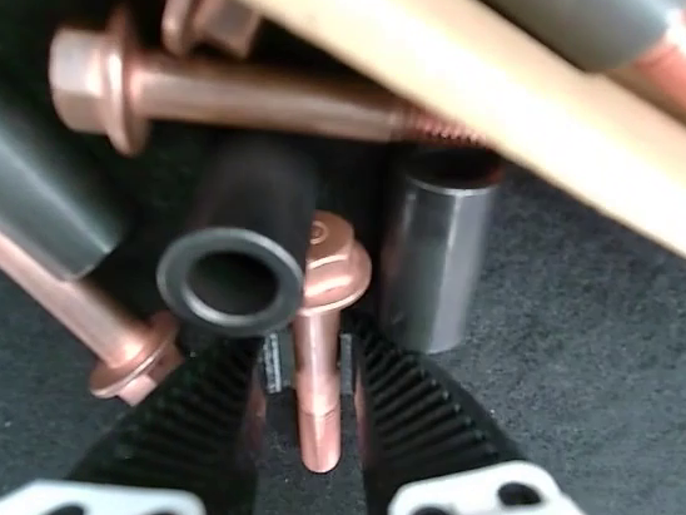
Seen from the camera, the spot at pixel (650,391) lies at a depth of 105 mm.
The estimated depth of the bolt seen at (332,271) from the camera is 100 mm.
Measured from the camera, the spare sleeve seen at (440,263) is 98 mm away.
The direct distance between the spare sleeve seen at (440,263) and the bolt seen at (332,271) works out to 19 mm.
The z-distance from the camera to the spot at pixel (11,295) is 131 mm.
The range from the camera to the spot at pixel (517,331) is 106 mm.
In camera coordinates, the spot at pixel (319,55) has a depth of 94 mm.
